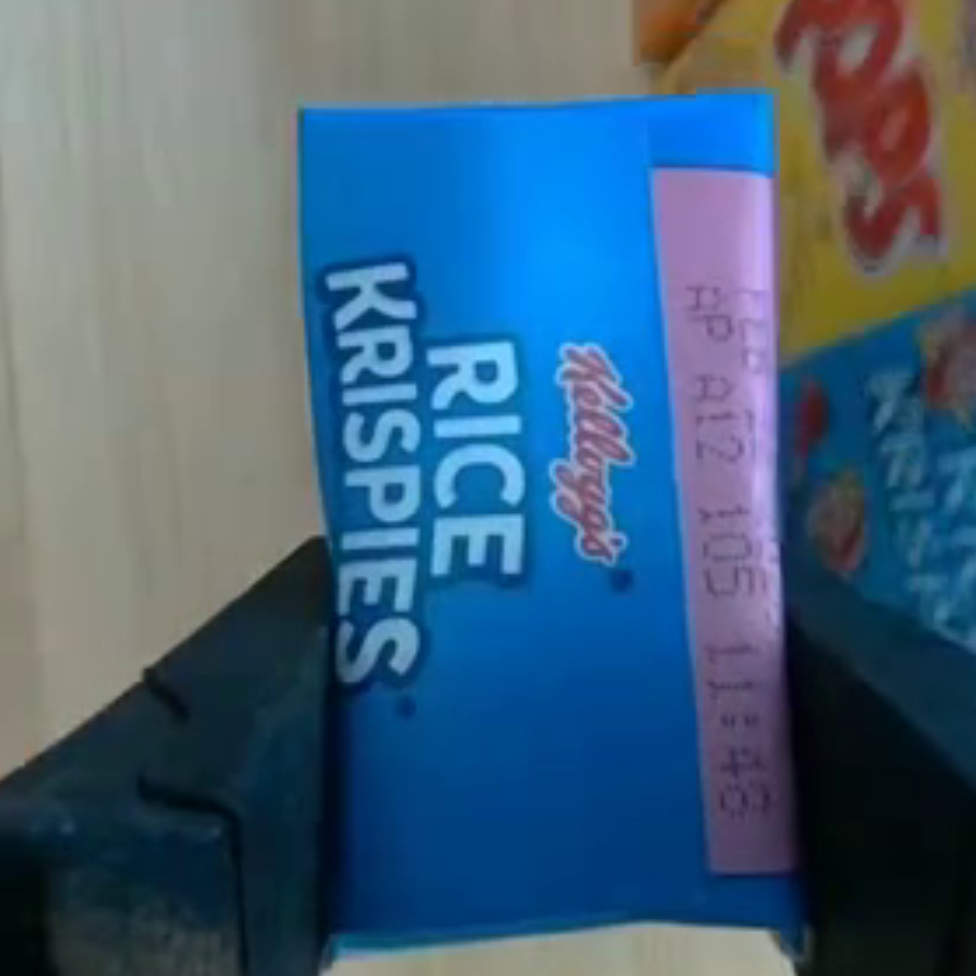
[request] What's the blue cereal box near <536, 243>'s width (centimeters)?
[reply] 3.4 centimeters
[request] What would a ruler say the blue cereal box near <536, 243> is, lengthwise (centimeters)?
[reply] 6.3 centimeters
